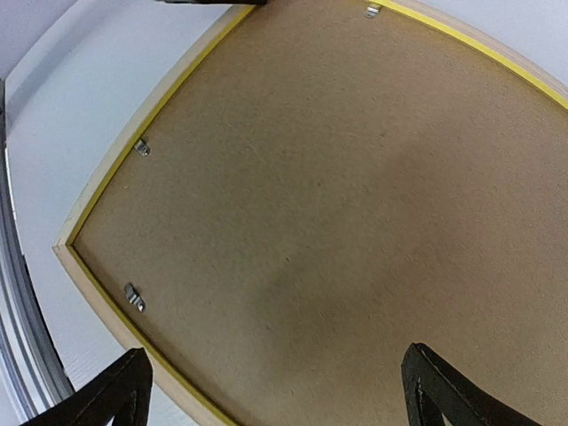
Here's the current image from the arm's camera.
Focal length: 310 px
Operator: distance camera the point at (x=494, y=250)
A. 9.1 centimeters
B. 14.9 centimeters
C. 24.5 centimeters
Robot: B.
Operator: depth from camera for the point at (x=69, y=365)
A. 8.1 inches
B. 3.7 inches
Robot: A.
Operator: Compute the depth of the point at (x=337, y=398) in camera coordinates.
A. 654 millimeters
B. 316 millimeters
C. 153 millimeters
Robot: C.
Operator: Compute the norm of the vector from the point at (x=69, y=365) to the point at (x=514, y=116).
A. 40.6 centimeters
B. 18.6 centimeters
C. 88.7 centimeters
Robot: A.
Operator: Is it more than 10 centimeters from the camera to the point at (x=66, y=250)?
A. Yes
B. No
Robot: A.
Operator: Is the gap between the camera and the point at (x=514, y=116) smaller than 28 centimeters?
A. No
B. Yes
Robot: B.
